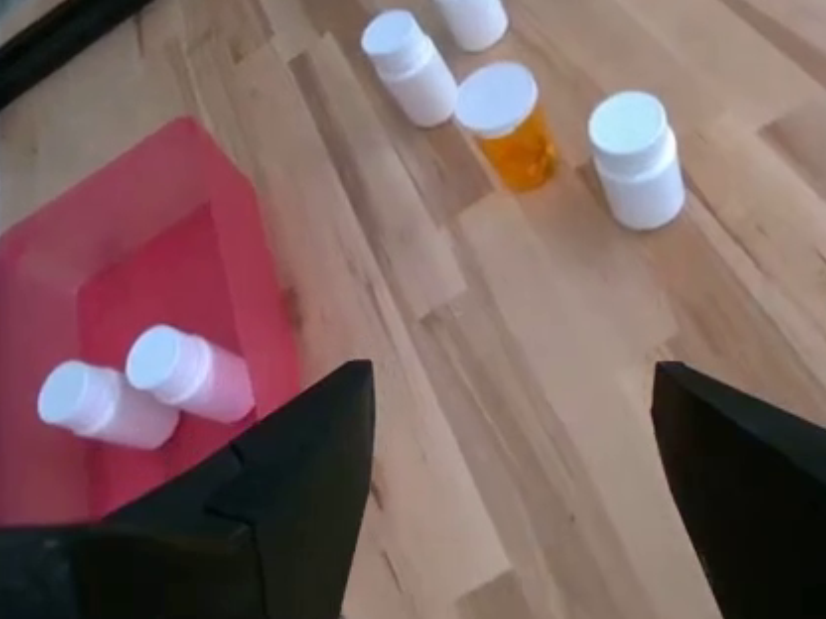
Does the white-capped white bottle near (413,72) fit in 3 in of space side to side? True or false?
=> True.
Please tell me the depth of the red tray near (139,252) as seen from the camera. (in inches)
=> Approx. 19.5 in.
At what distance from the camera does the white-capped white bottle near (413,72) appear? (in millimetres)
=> Approx. 395 mm.
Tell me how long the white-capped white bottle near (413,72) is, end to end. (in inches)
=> Approx. 3.0 in.
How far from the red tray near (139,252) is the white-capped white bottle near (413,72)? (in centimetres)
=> Approx. 26.5 cm.
